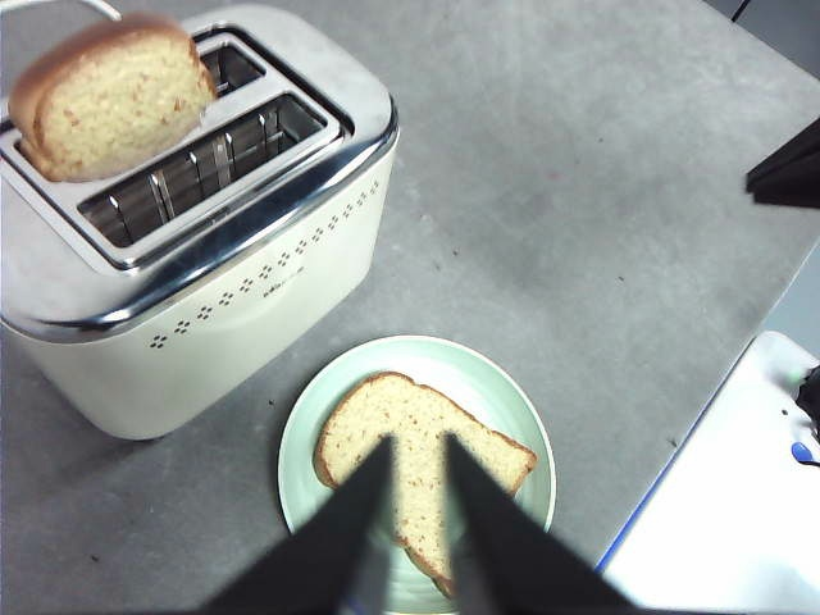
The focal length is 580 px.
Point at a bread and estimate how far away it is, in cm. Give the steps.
Location: (121, 90)
Opposite edges: (21, 146), (195, 50)
Size in the image = sqrt((195 - 21)^2 + (146 - 50)^2) = 199 px
True size: about 10.3 cm
Distance = focal length * true size / size in the image = 580 * 10.3 / 199 = 30.0 cm
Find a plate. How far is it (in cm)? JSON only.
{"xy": [442, 364], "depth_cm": 48.7}
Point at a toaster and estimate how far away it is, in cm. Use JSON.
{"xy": [158, 281], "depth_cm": 27.8}
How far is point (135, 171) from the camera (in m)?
0.311
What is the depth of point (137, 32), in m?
0.294
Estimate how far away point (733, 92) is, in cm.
77.3
